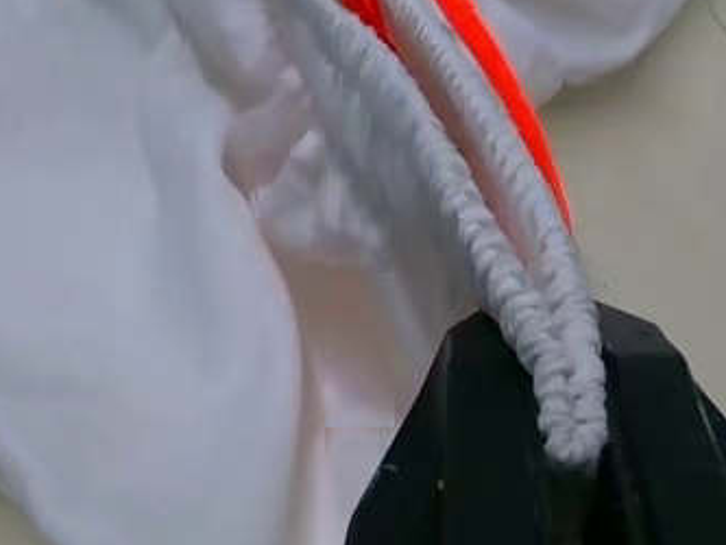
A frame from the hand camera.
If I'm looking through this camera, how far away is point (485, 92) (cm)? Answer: Somewhere near 8.9 cm.
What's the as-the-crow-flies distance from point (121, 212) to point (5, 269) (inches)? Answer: 1.3 in
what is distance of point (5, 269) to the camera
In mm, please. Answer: It's roughly 241 mm from the lens.
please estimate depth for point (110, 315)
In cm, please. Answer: Somewhere near 23.0 cm.
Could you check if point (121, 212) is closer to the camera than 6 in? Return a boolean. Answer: False
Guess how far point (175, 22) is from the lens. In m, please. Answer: It's roughly 0.260 m from the lens.
